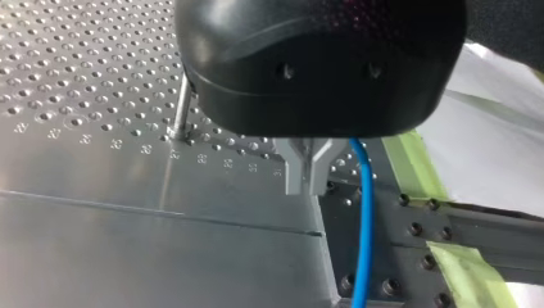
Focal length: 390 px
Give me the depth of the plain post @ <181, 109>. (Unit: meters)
It's about 0.285 meters away.
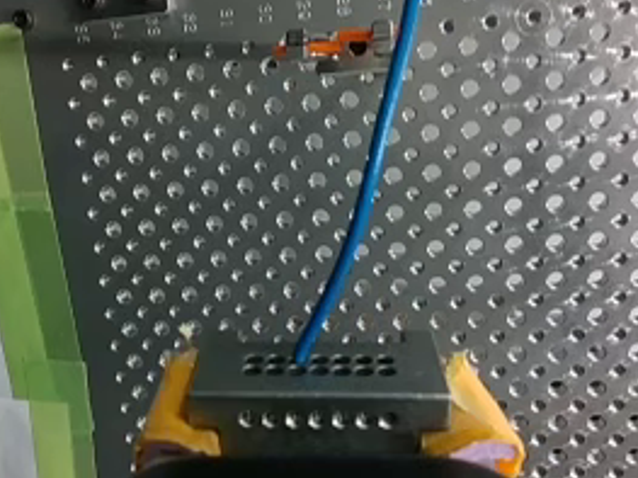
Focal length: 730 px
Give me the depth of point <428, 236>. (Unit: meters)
It's about 0.386 meters away.
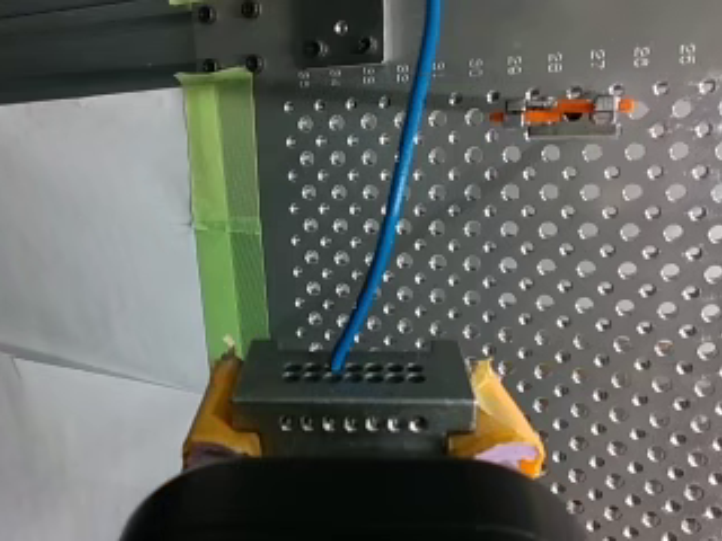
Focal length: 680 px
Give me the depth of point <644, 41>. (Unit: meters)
It's about 0.334 meters away.
